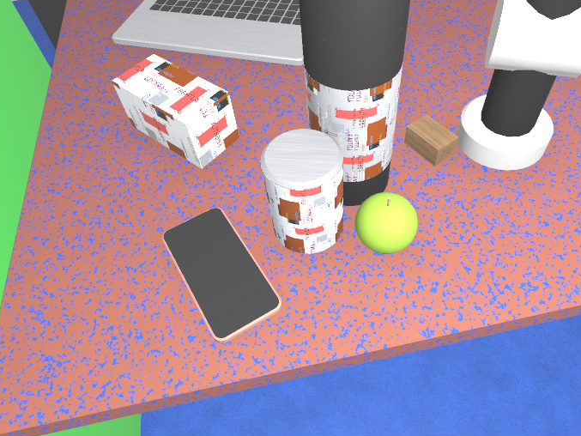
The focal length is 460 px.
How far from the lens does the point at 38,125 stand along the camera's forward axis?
38.12 inches

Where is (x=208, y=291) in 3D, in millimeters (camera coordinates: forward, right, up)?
(451, -80, -71)

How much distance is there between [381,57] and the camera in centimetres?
36.6

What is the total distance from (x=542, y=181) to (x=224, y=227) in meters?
0.356

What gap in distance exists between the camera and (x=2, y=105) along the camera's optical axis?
846 mm

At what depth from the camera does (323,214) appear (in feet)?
1.392

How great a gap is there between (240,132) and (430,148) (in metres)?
0.237

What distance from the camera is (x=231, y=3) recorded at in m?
0.768

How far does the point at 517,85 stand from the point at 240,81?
0.366m

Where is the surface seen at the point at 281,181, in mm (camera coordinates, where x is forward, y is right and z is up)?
(394, -7, 31)

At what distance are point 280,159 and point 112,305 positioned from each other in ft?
0.727

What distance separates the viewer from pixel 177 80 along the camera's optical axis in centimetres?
55.3

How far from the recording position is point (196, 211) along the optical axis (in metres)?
0.524

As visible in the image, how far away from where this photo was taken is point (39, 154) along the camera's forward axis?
1.977 feet

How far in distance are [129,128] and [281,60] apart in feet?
0.765

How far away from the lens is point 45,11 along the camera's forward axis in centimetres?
192.8

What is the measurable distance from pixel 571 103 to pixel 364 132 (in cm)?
33.5

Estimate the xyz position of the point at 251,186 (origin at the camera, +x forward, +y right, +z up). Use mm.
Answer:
(539, -45, 36)
